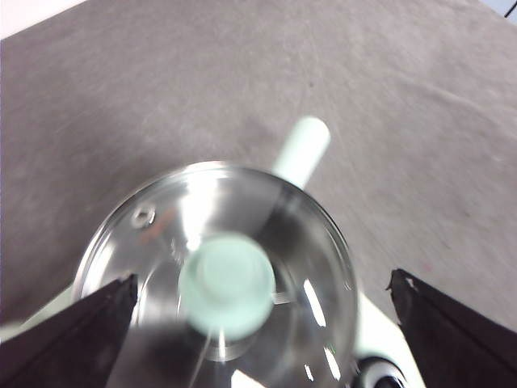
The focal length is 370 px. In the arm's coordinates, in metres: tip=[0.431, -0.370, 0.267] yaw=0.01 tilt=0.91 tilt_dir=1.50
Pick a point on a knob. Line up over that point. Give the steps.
Knob: at (227, 284)
Where the gripper would land: (252, 325)
Gap right in the picture ~ -0.014 m
Gap up in the picture ~ 0.013 m
Picture right, in the arm's axes = (cos(yaw), sin(yaw)) = (cos(0.01), sin(0.01)) = (1.000, 0.010)
Picture up, in the arm's axes = (-sin(yaw), cos(yaw)) = (-0.010, 1.000)
Move = gap right * picture right + gap up * picture up = -0.014 * (1.000, 0.010) + 0.013 * (-0.010, 1.000) = (-0.014, 0.013) m
New position = tip + move = (0.431, -0.370) + (-0.014, 0.013) = (0.417, -0.357) m
Length of the move = sqrt((-0.014)**2 + 0.013**2) = 0.019 m
Lined up already (within 0.02 m)? 0.019 < 0.02, so yes
